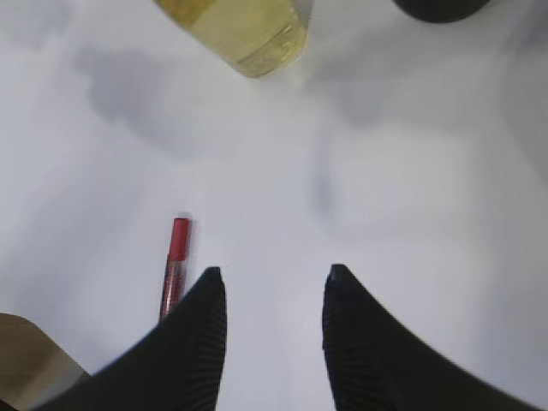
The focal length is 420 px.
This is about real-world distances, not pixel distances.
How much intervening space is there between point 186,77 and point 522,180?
0.255 metres

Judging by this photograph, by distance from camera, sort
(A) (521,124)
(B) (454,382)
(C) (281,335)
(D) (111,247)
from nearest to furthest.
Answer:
(B) (454,382)
(A) (521,124)
(C) (281,335)
(D) (111,247)

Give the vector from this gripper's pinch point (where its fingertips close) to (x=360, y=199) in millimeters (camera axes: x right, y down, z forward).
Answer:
(63, -18, 185)

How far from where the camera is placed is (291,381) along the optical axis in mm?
322

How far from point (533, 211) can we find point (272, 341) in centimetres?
20.6

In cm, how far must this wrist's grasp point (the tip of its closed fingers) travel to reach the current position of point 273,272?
20.5

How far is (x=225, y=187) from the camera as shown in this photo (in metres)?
0.329

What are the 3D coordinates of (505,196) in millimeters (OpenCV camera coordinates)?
(155, 5, 285)

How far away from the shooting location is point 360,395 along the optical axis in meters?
0.081

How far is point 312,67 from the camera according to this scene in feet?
1.025

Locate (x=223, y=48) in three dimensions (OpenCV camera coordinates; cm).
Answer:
(-3.1, -8.3, 24.9)

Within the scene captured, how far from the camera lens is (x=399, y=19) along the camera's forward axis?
11.74 inches

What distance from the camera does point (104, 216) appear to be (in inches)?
13.93

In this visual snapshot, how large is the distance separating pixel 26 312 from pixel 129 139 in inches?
7.17

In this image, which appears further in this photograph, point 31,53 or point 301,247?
point 31,53

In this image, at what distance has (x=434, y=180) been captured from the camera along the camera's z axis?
11.61 inches

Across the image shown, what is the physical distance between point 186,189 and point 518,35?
0.260 metres

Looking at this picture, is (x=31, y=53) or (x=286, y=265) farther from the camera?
(x=31, y=53)

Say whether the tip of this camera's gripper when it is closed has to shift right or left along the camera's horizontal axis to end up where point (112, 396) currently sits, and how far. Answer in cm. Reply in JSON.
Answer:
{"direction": "left", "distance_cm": 2.3}

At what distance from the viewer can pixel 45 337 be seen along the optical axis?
373 mm

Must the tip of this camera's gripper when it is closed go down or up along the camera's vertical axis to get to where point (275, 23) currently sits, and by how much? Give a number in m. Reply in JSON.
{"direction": "up", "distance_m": 0.123}

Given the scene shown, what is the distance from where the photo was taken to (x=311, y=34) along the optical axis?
313mm

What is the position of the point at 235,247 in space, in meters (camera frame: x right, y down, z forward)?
(-0.031, 0.046, 0.328)

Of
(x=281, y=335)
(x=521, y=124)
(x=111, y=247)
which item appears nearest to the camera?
(x=521, y=124)

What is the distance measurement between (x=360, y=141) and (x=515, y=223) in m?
0.116

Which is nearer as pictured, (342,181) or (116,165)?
(342,181)

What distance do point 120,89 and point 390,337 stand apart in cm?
32.6
